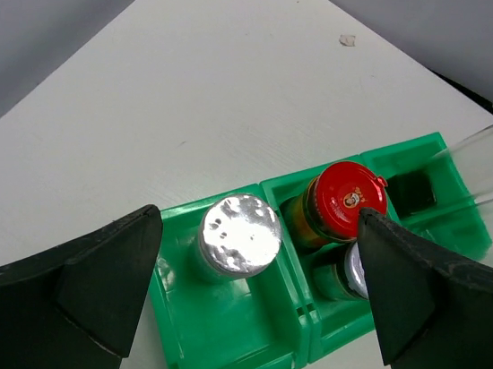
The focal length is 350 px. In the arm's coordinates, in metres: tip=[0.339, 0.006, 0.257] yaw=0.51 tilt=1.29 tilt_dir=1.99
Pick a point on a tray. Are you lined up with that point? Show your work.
Tray: at (215, 333)
Going straight down, the gripper lands at: (218, 251)
Gap right in the picture ≈ 0.026 m
Gap up in the picture ≈ -0.057 m
Picture right, in the arm's axes = (cos(yaw), sin(yaw)) = (cos(0.51), sin(0.51)) = (0.873, 0.488)
Picture up, in the arm's axes = (-sin(yaw), cos(yaw)) = (-0.488, 0.873)
Move = gap right · picture right + gap up · picture up = 0.026 · (0.873, 0.488) + (-0.057) · (-0.488, 0.873) = (0.051, -0.037) m
Target = tip + move = (0.339, 0.006) + (0.051, -0.037) = (0.390, -0.031) m
Length of the move = √(0.051² + (-0.037)²) = 0.063 m
Lined up (within 0.02 m)? 0.063 ≥ 0.02, so no
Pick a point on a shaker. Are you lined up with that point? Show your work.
Shaker: at (239, 236)
Going straight down, the gripper lands at: (218, 251)
Gap right in the picture ≈ 0.014 m
Gap up in the picture ≈ 0.011 m
Picture right, in the arm's axes = (cos(yaw), sin(yaw)) = (cos(0.51), sin(0.51)) = (0.873, 0.488)
Picture up, in the arm's axes = (-sin(yaw), cos(yaw)) = (-0.488, 0.873)
Move = gap right · picture right + gap up · picture up = 0.014 · (0.873, 0.488) + 0.011 · (-0.488, 0.873) = (0.007, 0.016) m
Target = tip + move = (0.339, 0.006) + (0.007, 0.016) = (0.346, 0.022) m
Length of the move = √(0.007² + 0.016²) = 0.017 m
Lined up (within 0.02 m)? 0.017 < 0.02, so yes
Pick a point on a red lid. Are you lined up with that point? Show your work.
Red lid: at (348, 199)
Going straight down, the gripper lands at: (218, 251)
Gap right in the picture ≈ 0.106 m
Gap up in the picture ≈ 0.050 m
Picture right, in the arm's axes = (cos(yaw), sin(yaw)) = (cos(0.51), sin(0.51)) = (0.873, 0.488)
Picture up, in the arm's axes = (-sin(yaw), cos(yaw)) = (-0.488, 0.873)
Move = gap right · picture right + gap up · picture up = 0.106 · (0.873, 0.488) + 0.050 · (-0.488, 0.873) = (0.068, 0.095) m
Target = tip + move = (0.339, 0.006) + (0.068, 0.095) = (0.407, 0.101) m
Length of the move = √(0.068² + 0.095²) = 0.117 m
Lined up (within 0.02 m)? 0.117 ≥ 0.02, so no
